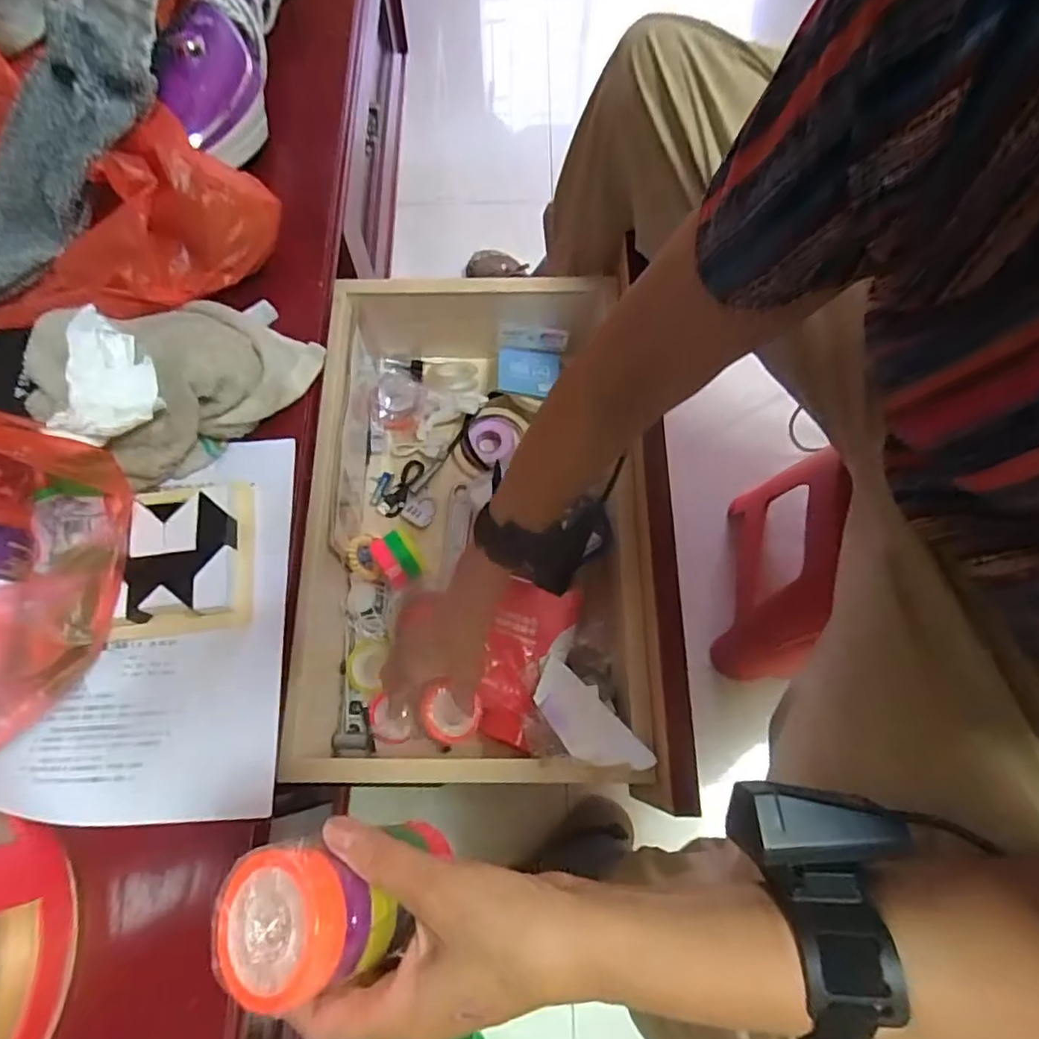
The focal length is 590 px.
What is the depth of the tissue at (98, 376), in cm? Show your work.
Opposite edges: (91, 306), (91, 445)
Actual size ~ 10.7 cm
Size in pixels = 445 - 306 = 139 px
Depth = focal length * actual size / size in pixels = 590 * 10.7 / 139 = 45.4 cm
